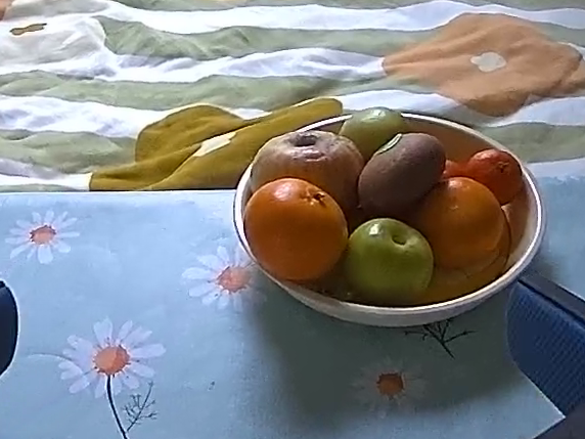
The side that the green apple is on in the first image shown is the right.
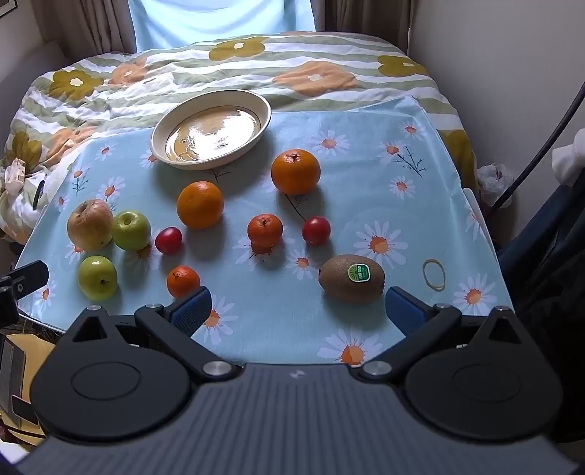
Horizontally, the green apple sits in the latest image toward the left.
